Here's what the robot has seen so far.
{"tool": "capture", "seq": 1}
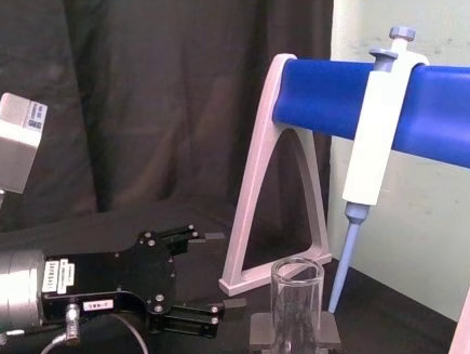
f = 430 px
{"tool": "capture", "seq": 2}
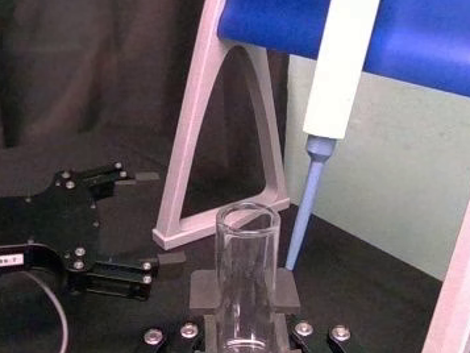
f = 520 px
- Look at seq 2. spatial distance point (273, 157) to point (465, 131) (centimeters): 34.1
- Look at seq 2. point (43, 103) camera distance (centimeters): 75.4
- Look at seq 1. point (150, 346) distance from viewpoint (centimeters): 42.5
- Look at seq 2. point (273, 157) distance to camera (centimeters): 57.3
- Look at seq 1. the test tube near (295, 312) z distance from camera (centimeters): 13.9
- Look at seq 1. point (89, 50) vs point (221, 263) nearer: point (221, 263)
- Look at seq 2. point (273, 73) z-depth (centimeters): 91.0
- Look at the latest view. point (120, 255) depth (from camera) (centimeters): 51.1
